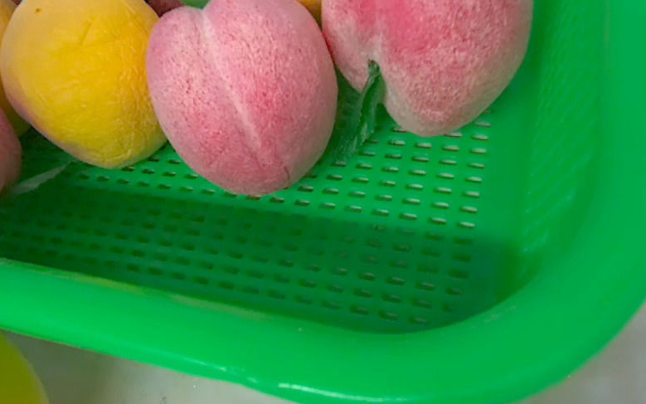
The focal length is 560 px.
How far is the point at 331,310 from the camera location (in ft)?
0.725

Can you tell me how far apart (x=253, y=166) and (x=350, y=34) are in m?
0.060

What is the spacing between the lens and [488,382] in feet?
0.365

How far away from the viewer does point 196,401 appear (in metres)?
0.220

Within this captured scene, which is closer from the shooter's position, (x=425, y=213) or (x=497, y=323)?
(x=497, y=323)

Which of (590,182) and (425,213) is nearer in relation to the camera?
(590,182)

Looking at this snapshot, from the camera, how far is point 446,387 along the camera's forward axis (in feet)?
0.369

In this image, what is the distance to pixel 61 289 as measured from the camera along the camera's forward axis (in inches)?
5.68

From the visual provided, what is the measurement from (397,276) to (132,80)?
0.431 feet

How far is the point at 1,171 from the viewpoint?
0.792 ft

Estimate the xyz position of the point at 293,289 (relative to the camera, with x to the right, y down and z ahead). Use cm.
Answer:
(-1.2, 3.4, 22.9)

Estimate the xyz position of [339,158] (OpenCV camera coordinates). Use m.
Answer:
(0.008, -0.017, 0.255)

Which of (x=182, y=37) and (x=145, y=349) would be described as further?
(x=182, y=37)

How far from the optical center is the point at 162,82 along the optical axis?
210 millimetres

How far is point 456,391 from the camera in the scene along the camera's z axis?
0.112m

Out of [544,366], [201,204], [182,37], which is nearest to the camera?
[544,366]

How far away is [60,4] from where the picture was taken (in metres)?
0.233

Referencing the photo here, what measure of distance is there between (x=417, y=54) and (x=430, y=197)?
0.058 metres

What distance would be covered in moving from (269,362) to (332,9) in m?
0.144

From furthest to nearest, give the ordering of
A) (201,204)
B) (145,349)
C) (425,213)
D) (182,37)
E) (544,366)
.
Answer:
(201,204) > (425,213) > (182,37) > (145,349) > (544,366)

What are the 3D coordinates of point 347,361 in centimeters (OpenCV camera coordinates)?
(0.5, 3.3, 11.9)

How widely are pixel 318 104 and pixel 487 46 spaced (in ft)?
0.212
